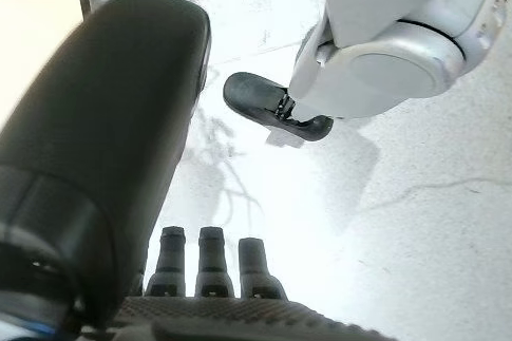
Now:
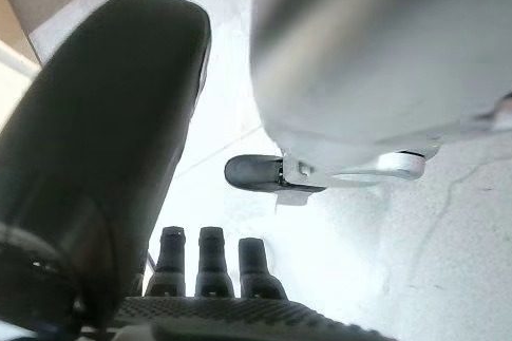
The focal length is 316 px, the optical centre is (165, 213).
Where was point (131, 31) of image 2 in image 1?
on the gripper
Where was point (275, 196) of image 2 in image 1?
[266, 133]
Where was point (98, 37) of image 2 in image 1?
on the gripper
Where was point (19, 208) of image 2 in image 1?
on the gripper
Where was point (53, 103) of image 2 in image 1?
on the gripper
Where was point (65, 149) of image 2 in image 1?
on the gripper
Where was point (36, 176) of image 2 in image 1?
on the gripper
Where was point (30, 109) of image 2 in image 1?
on the gripper
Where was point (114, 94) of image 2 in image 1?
on the gripper
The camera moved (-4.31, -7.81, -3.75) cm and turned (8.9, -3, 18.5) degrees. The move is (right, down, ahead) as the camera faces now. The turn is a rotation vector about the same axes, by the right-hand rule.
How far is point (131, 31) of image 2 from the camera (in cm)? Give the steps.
Match in image 1: it moves with the camera, so can't triangulate
Depth by eye ≈ 6.5 cm
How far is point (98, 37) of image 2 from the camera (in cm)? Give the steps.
Match in image 1: it moves with the camera, so can't triangulate
Depth by eye ≈ 6.2 cm
